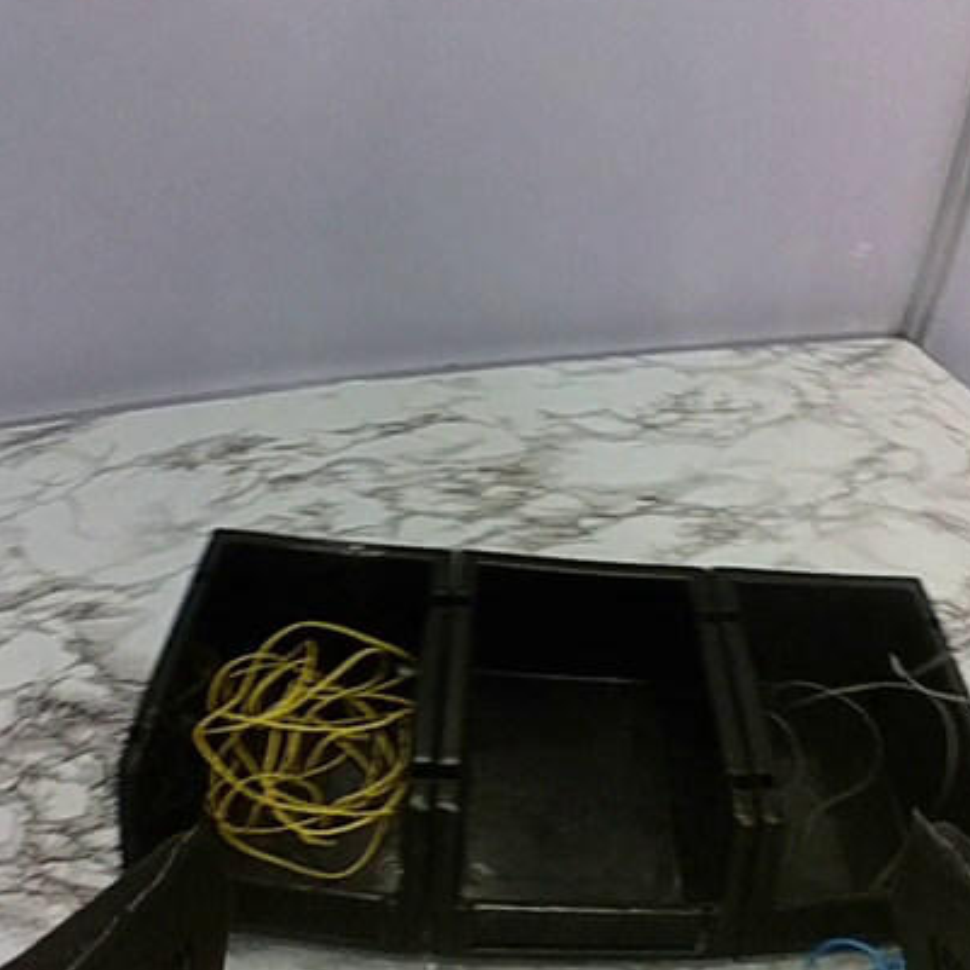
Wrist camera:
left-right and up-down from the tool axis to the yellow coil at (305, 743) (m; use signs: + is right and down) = (-0.109, 0.160)
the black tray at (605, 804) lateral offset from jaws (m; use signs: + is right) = 0.022
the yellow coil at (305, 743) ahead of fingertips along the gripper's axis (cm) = 18.6
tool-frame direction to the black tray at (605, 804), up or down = down
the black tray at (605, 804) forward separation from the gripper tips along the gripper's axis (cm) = 20.0
